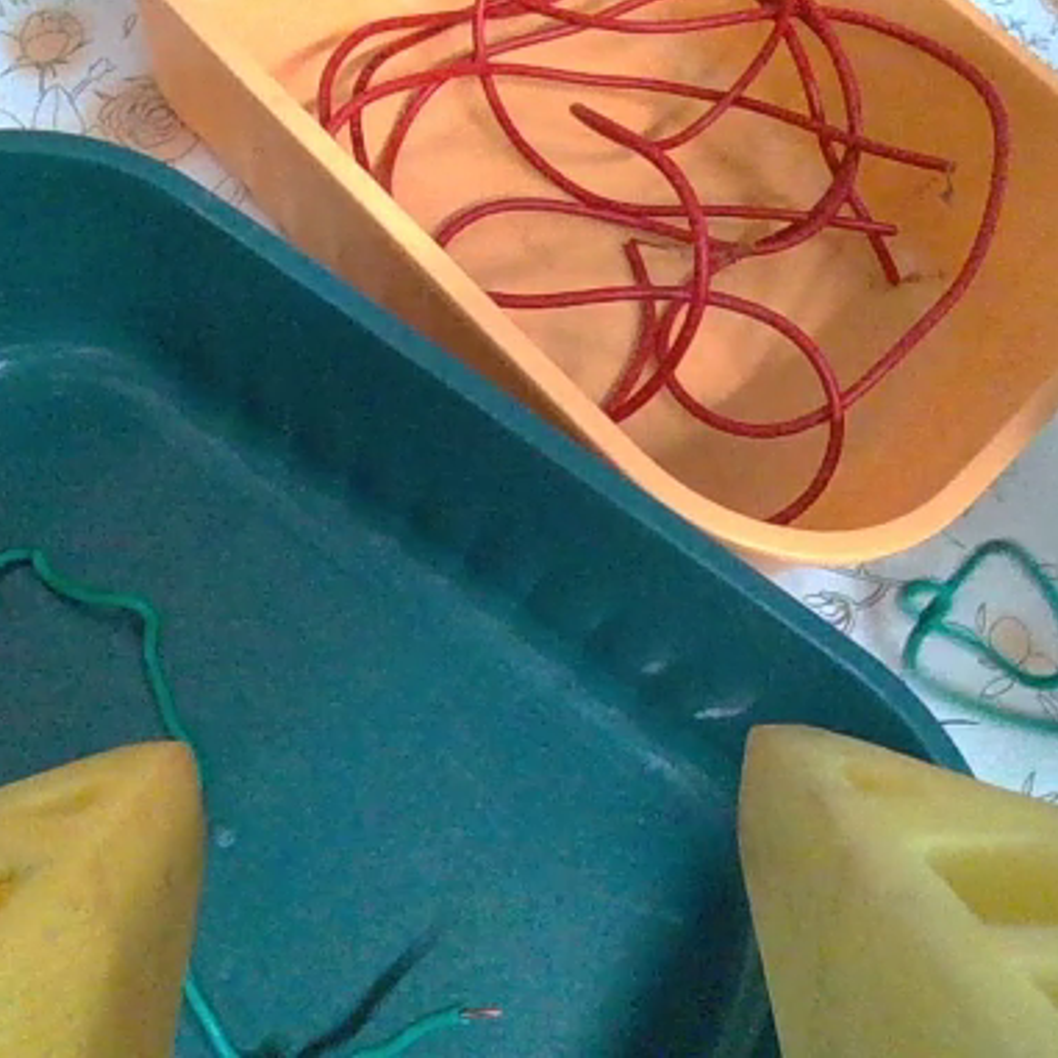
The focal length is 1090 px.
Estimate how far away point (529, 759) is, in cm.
22.9
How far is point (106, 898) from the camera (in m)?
0.07
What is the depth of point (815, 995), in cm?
7.6
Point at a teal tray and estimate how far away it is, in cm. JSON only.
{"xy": [476, 684], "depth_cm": 23.3}
